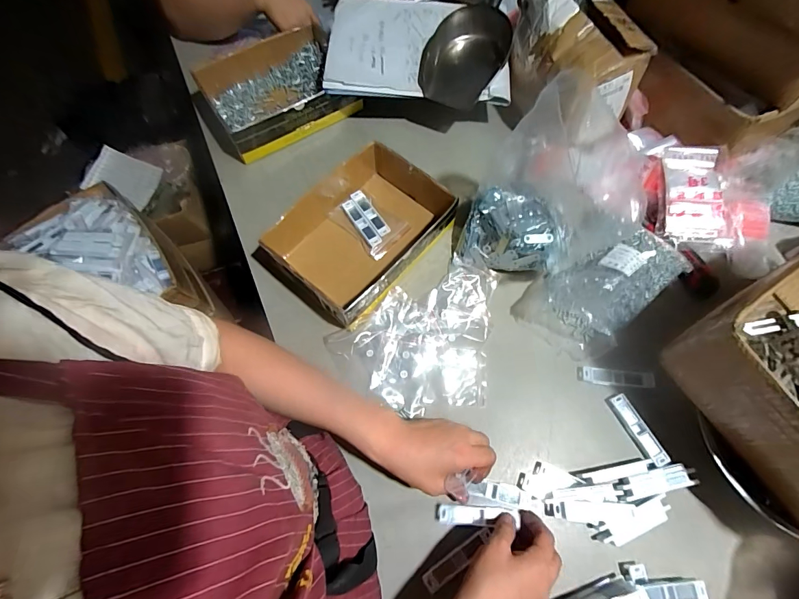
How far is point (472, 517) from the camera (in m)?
0.472
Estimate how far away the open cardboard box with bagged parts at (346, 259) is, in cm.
60.4
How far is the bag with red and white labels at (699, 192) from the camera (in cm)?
61.5
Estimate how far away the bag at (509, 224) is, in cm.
59.1
